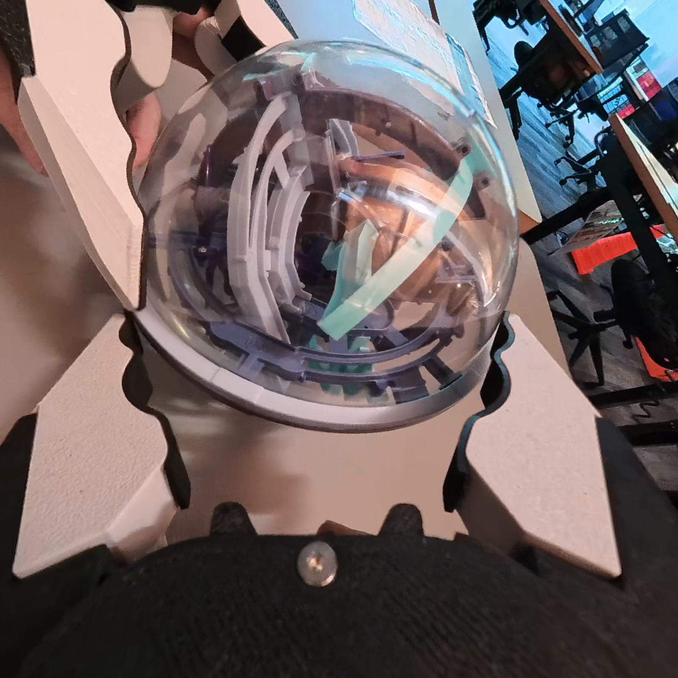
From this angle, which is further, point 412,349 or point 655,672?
point 412,349

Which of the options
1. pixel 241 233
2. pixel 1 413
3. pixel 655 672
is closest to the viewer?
pixel 655 672

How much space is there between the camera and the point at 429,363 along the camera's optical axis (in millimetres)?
111

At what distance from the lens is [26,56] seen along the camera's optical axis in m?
0.08

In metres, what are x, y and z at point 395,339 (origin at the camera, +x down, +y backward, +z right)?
(0.000, -0.106, 0.017)

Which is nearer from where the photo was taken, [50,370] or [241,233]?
[241,233]

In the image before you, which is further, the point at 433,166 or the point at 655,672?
the point at 433,166

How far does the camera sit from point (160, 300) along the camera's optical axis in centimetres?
10.5

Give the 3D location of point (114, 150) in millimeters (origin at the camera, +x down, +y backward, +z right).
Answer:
(-57, -96, -68)

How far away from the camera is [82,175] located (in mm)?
91

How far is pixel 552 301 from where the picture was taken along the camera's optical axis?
245.9cm

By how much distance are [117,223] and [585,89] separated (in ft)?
18.83

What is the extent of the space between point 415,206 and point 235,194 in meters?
0.05

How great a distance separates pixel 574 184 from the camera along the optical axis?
3990 millimetres

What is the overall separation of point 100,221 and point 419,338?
0.337 feet

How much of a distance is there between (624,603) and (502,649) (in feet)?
0.07

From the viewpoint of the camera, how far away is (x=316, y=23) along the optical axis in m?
0.35

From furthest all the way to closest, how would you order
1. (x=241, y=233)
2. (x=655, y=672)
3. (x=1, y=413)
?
1. (x=1, y=413)
2. (x=241, y=233)
3. (x=655, y=672)

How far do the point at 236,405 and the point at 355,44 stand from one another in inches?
4.98

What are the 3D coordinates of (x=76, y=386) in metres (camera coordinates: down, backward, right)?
(0.012, -0.082, -0.066)

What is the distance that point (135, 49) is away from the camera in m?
0.13

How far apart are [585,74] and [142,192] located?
3647 millimetres

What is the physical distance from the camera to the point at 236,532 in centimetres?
5.7
